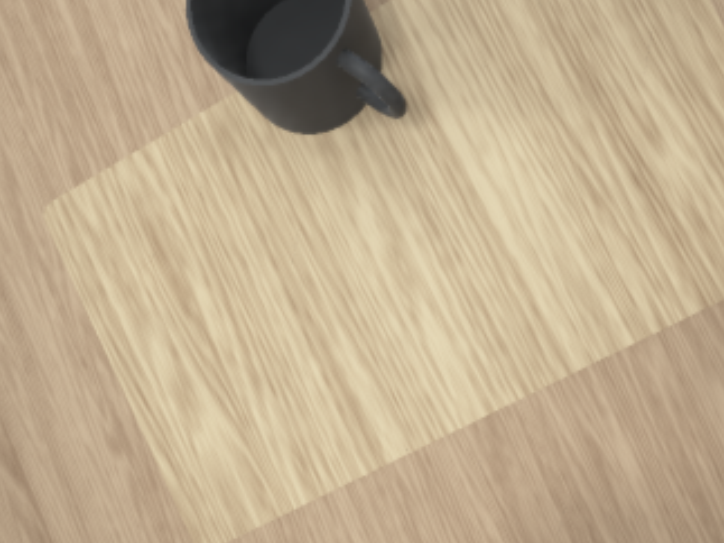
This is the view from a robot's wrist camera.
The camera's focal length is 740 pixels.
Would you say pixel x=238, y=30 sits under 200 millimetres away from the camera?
No.
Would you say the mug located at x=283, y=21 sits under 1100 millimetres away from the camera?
Yes.
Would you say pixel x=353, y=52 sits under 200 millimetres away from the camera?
No.
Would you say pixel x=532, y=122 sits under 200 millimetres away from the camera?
No.
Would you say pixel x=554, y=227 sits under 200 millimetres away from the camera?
No.
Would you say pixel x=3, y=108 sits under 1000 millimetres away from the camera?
Yes.
